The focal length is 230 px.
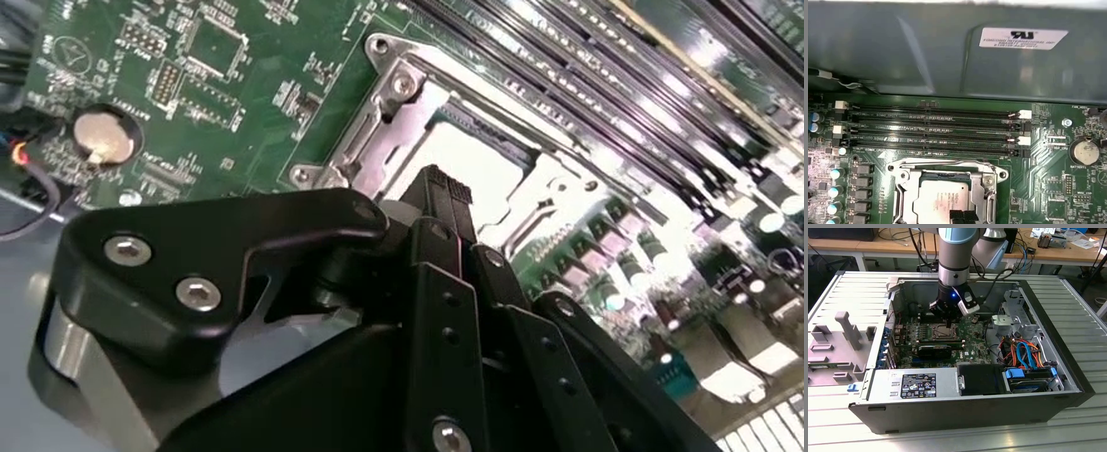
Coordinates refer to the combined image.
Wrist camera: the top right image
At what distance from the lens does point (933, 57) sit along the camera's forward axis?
0.114m

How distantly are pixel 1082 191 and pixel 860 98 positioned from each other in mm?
204

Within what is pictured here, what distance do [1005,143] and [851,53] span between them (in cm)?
13.2

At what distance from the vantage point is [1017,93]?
0.183 m

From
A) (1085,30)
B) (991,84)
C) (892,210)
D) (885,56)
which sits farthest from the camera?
(892,210)

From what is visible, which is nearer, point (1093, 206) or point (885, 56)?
point (885, 56)

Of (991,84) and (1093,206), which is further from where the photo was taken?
(1093,206)

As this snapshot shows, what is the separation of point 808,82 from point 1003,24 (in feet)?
0.511

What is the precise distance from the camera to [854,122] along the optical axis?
0.189 metres

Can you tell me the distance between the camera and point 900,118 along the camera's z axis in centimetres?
19.4

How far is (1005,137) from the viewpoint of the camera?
0.191 m

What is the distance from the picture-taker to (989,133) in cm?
19.3

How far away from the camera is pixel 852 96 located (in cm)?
19.8

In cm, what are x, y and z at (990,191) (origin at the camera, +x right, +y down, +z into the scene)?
(2.7, 6.4, 18.4)

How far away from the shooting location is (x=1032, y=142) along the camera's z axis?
19.4 cm

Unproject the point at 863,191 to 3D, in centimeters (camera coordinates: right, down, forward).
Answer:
(-7.7, 6.5, 18.1)

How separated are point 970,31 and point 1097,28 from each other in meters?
0.042
